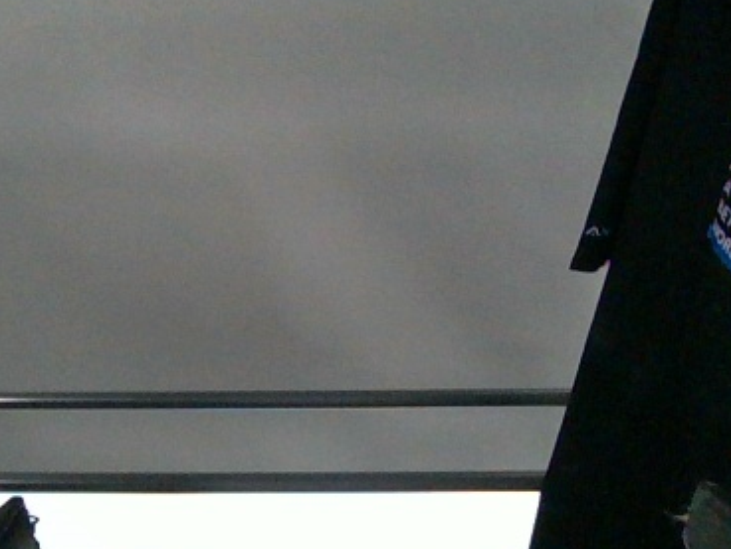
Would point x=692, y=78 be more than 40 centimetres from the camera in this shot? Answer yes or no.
Yes.
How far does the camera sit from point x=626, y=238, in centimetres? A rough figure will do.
Its depth is about 73 centimetres.
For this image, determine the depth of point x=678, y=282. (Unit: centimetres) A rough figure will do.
It's roughly 71 centimetres from the lens.
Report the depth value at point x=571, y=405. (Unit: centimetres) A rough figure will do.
Maybe 81 centimetres.
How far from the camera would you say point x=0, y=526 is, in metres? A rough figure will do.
I'd estimate 0.08 metres.
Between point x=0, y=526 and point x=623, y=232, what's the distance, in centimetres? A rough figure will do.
Around 71 centimetres, point to point.
